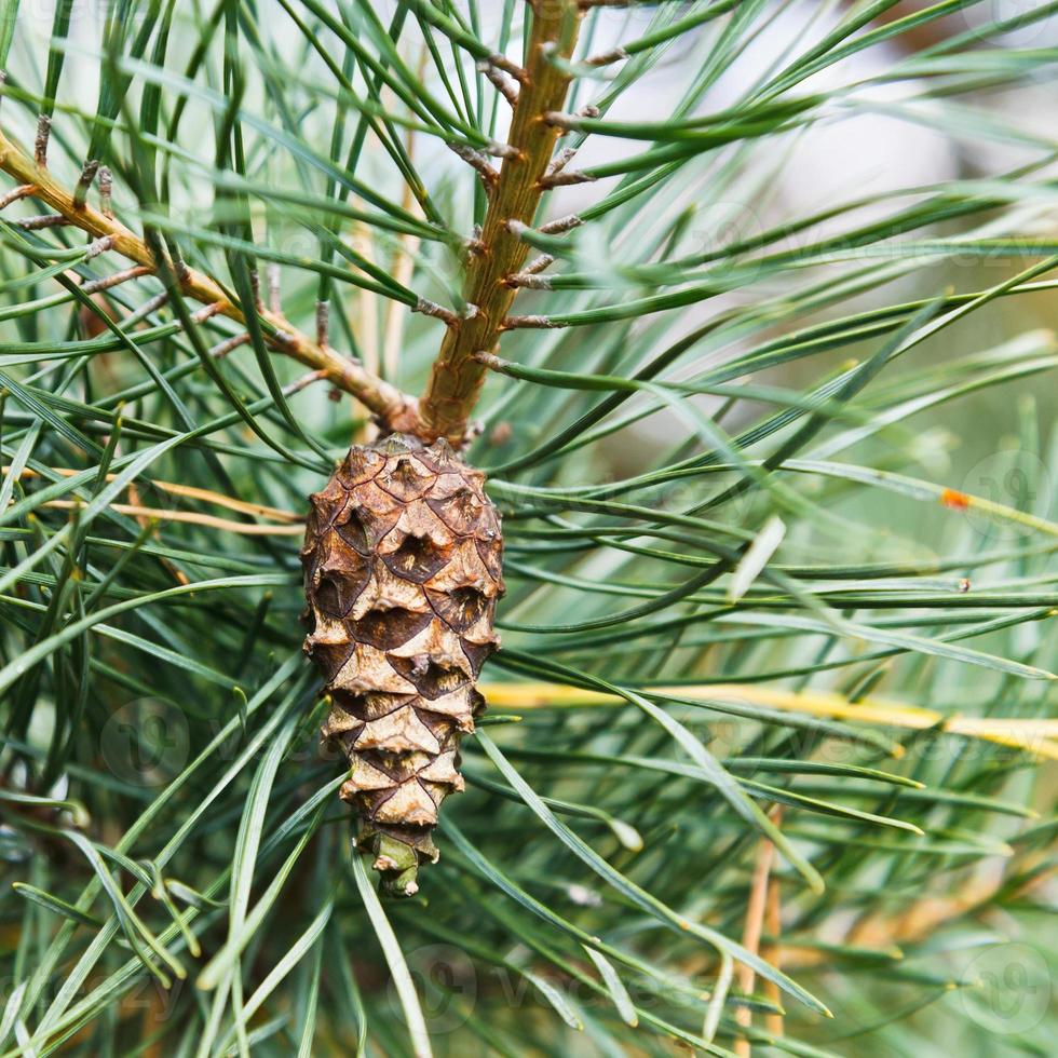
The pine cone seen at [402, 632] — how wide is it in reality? 0.018 meters
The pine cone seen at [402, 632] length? 0.044 meters
